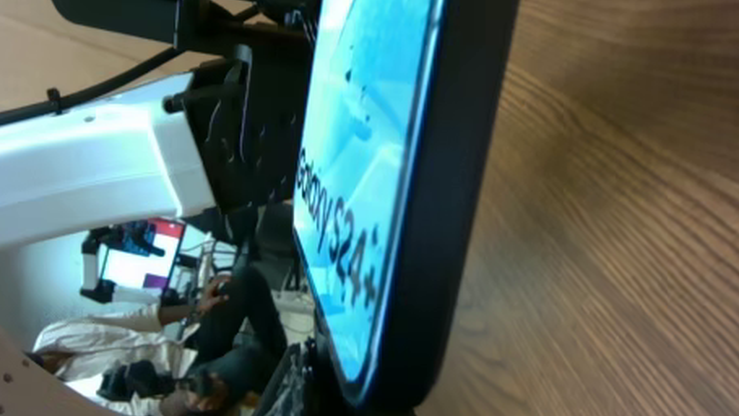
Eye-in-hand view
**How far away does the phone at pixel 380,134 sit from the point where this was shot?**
around 5.8 cm

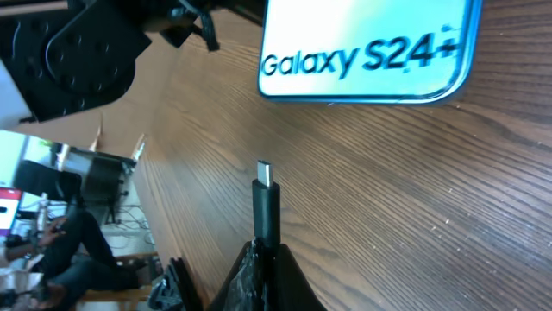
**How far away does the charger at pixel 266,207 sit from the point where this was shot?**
around 8.9 cm

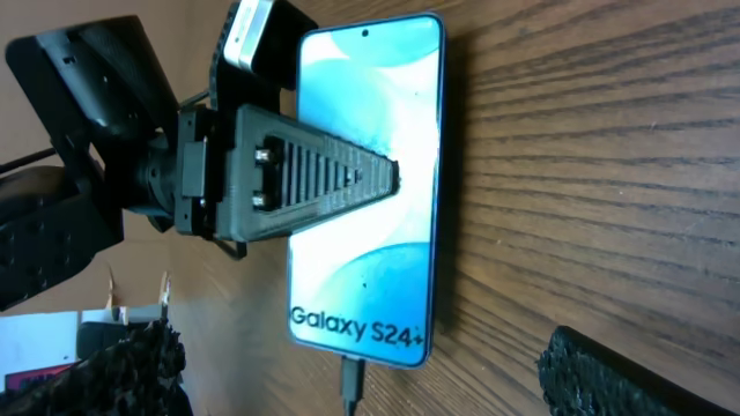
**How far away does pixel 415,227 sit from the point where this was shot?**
around 16.2 cm

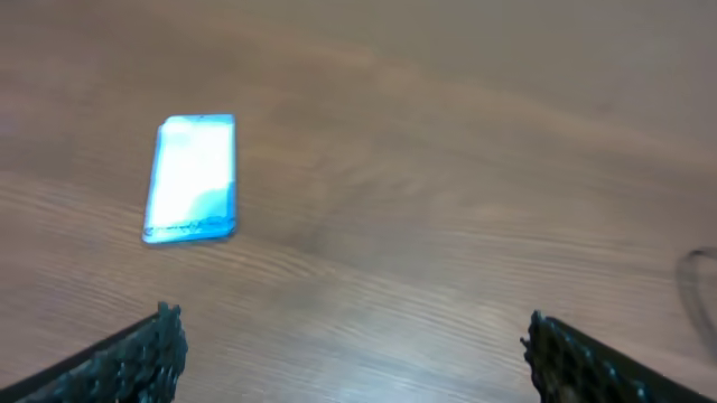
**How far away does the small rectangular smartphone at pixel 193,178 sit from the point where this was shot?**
around 35.9 cm

